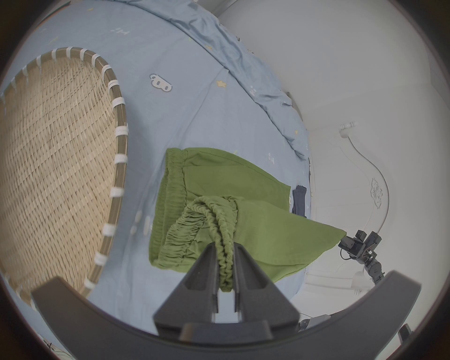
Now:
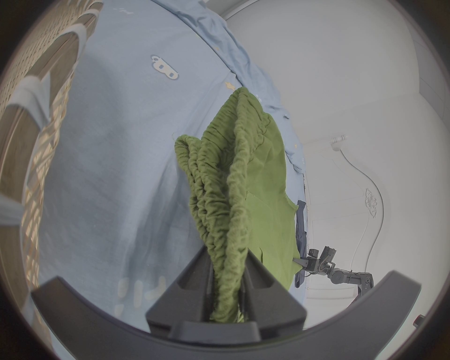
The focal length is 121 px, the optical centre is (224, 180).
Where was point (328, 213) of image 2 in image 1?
[332, 200]
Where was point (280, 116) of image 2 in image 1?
[277, 104]
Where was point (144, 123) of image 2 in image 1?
[150, 128]
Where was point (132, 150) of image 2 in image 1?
[144, 145]
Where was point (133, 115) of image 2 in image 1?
[143, 124]
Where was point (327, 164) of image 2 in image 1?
[334, 151]
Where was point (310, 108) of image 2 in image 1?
[318, 93]
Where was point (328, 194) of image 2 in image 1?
[333, 181]
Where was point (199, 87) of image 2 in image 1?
[189, 93]
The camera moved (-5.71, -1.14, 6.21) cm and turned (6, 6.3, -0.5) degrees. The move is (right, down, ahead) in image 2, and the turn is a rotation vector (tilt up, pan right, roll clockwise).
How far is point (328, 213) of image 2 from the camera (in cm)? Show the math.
In image 1: (332, 200)
Lens distortion: too large to triangulate
Depth ≈ 76.2 cm
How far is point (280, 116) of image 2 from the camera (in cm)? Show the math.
In image 1: (277, 104)
Lens distortion: too large to triangulate
Depth ≈ 48.3 cm
